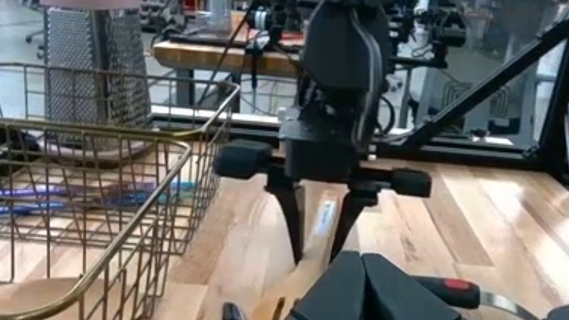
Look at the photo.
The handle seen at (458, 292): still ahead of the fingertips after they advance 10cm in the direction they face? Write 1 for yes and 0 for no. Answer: 1
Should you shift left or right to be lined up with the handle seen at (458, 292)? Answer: Right
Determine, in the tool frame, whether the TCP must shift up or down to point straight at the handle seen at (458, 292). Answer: Down
